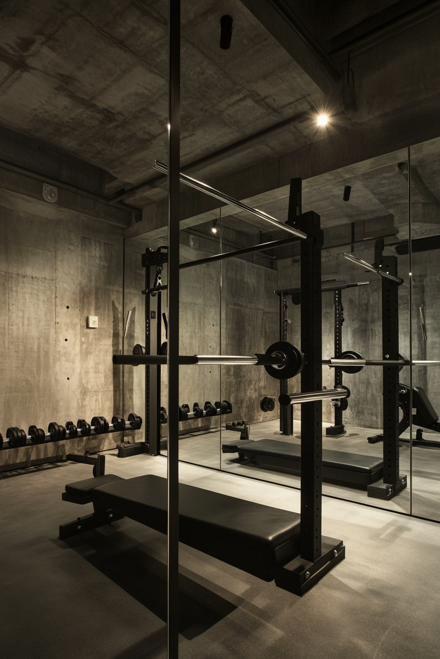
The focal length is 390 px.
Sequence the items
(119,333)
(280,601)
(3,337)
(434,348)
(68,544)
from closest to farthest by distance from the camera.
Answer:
(280,601) → (68,544) → (434,348) → (3,337) → (119,333)

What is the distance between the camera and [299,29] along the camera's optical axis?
2.92 m

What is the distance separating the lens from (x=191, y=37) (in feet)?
9.23

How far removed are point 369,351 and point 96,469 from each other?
267 cm

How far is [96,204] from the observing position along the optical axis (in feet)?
17.5

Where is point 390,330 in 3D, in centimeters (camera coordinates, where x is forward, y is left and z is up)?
(349, -153, -1)

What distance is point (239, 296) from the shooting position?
439cm

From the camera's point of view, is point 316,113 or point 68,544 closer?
point 68,544

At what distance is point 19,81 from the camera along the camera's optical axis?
10.9 feet

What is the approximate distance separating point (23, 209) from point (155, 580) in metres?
4.20

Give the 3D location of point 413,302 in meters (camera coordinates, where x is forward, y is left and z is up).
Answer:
(3.36, -1.67, 0.24)

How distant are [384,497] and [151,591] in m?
2.16

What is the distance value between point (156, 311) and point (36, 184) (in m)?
2.12

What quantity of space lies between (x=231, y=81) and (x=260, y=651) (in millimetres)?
3783

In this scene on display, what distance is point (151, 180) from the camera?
4.99 metres

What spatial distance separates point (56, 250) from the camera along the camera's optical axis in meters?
4.87

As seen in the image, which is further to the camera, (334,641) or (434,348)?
(434,348)

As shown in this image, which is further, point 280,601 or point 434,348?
point 434,348

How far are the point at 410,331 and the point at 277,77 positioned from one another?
7.89ft

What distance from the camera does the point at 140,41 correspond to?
9.38 feet

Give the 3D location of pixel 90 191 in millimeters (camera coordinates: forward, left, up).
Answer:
(5172, 1723, 1841)

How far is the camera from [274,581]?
82.1 inches

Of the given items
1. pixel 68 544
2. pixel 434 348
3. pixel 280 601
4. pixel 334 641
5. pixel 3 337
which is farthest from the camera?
pixel 3 337
